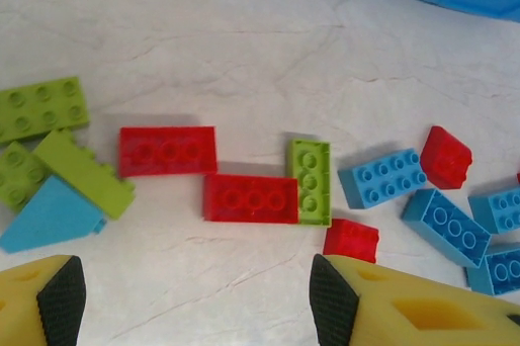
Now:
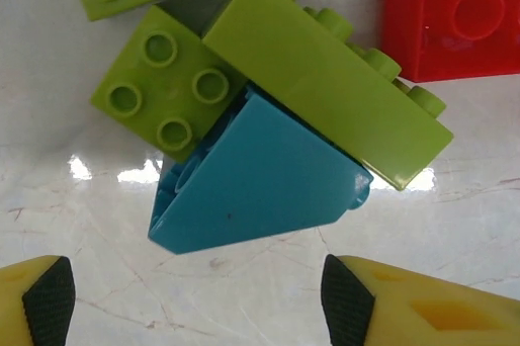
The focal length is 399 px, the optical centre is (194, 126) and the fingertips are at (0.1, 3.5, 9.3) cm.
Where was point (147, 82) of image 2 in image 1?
[5, 172]
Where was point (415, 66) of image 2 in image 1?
[121, 170]
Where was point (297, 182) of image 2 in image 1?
[70, 215]
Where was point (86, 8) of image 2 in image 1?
out of view
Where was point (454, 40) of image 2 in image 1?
[137, 162]
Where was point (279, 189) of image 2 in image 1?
[61, 218]
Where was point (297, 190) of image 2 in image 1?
[70, 219]
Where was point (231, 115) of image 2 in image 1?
[41, 184]
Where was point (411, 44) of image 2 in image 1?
[120, 162]
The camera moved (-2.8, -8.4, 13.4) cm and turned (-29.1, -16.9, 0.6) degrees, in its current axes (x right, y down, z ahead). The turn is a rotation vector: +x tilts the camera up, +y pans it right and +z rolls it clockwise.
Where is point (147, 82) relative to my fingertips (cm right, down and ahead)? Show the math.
Match in image 1: (5, 172)
Lens distortion: small
Without the rotation = (5, 172) rotated by (29.1, 16.9, -0.6) degrees = (128, -34)
Parallax in y = -34 - 82 = -116 px
Pixels from centre = -34 - 126 = -160 px
Depth = (focal length × move down - pixels from centre × move ahead) / parallax = (399 × (-8.4) - (-160) × 13.4) / (-116) = (-3351.6 - (-2144)) / (-116) = -1207.6 / (-116) = 10.4 cm
Right of the camera = (x - centre x) × depth / focal length = (147 - 194) × 10.4 / 399 = -1.2 cm
Down from the camera = (y - centre y) × depth / focal length = (82 - 126) × 10.4 / 399 = -1.1 cm
From the fingertips = (right, down, depth) - fingertips = (-1.2, -1.1, 10.4) - (0.1, 3.5, 9.3) = (-1.3, -4.6, 1.1) cm
Between the fingers? no
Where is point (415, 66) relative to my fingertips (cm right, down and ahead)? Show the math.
Match in image 1: (121, 170)
Lens distortion: small
Without the rotation = (121, 170) rotated by (29.1, 16.9, -0.6) degrees = (241, -43)
Parallax in x = 241 - 415 = -174 px
Pixels from centre = 241 - 194 = 47 px
Depth = (focal length × move right - pixels from centre × move ahead) / parallax = (399 × (-2.8) - 47 × 13.4) / (-174) = (-1117.2 - 629.8) / (-174) = -1747 / (-174) = 10.0 cm
Right of the camera = (x - centre x) × depth / focal length = (415 - 194) × 10.0 / 399 = 5.5 cm
Down from the camera = (y - centre y) × depth / focal length = (66 - 126) × 10.0 / 399 = -1.5 cm
From the fingertips = (right, down, depth) - fingertips = (5.5, -1.5, 10.0) - (0.1, 3.5, 9.3) = (5.4, -5.0, 0.7) cm
Between the fingers? no
